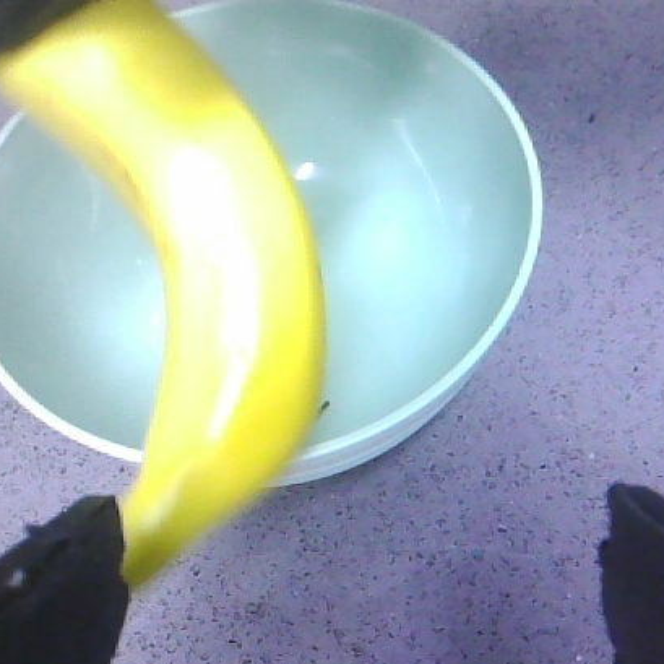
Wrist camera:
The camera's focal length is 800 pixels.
Q: How deep is the banana relative to the fingertips, in the gripper's pointing direction? Give it in mm.
A: Close to 61 millimeters.
Q: Figure out the three-component gripper-frame offset to the bowl near 406,146. Give it in mm.
A: Move 24 millimeters right, 37 millimeters up and 247 millimeters forward.
Q: left/right distance from the fingertips to the banana
Give it in mm.
A: 43 millimeters left, approximately.
